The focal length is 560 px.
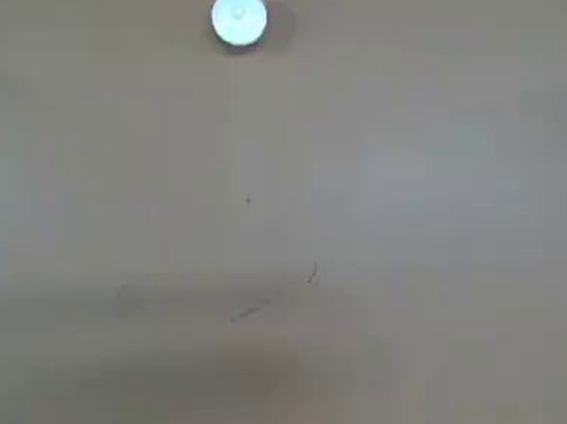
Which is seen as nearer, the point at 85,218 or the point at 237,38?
the point at 237,38

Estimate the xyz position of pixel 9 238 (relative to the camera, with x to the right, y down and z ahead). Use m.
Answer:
(-0.278, 0.028, 0.598)

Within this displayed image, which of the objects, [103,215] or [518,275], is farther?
[103,215]

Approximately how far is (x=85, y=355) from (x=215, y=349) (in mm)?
135

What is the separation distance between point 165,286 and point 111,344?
0.268 ft

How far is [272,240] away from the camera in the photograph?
1.882 ft

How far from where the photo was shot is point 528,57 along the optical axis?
1.822ft

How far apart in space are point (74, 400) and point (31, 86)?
0.323 m

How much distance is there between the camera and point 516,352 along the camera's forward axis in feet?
1.797

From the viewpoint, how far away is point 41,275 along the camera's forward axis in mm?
594

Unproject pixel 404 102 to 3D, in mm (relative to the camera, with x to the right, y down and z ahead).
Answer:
(123, -111, 565)

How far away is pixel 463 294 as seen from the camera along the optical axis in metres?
0.555

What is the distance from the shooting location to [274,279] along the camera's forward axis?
0.572m

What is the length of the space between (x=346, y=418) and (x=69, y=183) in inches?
14.59

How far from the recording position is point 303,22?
577 mm

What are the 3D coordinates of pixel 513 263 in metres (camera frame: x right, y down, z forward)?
(0.234, 0.052, 0.551)

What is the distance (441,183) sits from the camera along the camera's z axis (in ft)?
1.836

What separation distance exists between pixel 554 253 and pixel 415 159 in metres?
0.172

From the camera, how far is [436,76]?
563 mm

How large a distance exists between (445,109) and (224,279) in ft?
0.925
